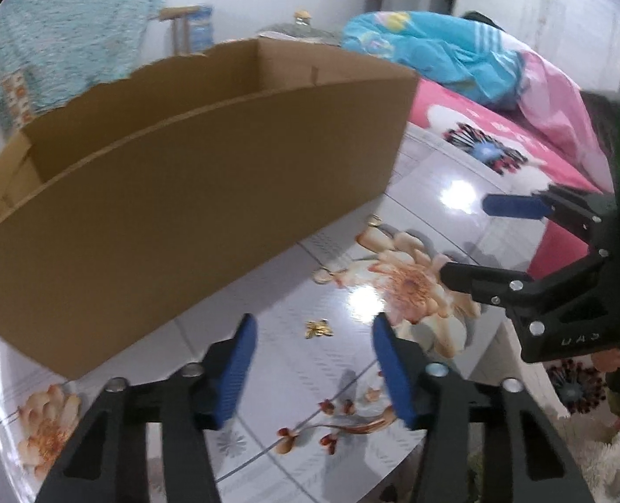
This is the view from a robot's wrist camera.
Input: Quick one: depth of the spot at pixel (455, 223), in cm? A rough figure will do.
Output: 21 centimeters
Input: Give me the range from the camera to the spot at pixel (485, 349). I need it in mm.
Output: 143 millimeters
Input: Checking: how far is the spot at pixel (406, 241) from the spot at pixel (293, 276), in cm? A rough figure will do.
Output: 9 centimeters
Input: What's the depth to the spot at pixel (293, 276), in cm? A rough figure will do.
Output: 17 centimeters
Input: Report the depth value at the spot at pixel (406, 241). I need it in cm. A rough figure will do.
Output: 20 centimeters
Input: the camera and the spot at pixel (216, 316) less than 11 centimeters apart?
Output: no
